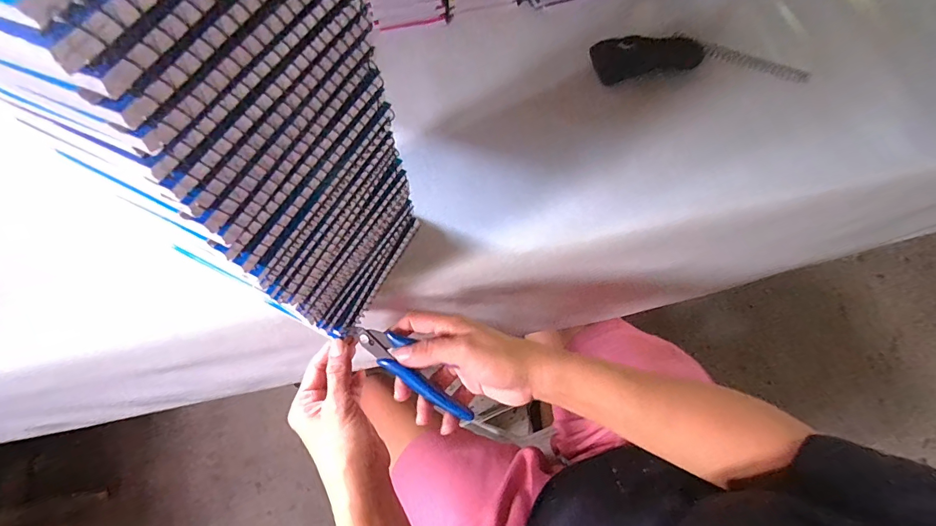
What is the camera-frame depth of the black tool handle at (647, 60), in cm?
46.3
